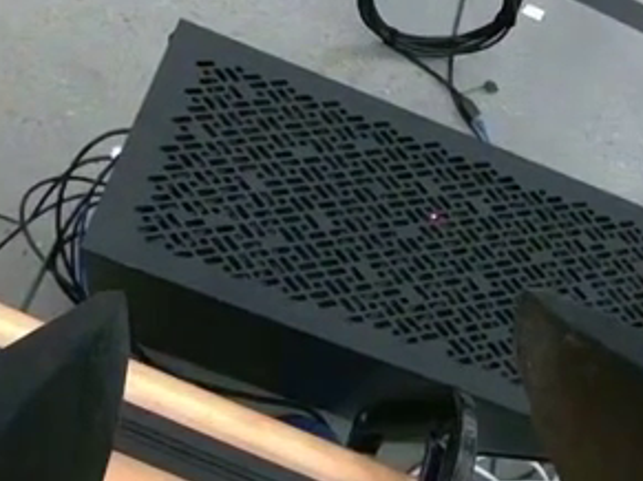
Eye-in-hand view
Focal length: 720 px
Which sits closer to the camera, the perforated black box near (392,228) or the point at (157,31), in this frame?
The perforated black box near (392,228)
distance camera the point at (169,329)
28.3 in
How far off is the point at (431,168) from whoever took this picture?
27.7 in
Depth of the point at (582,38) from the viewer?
61.7 in
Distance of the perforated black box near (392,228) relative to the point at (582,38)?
43.2 in
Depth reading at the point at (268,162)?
25.9 in
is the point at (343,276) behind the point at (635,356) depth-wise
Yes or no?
Yes
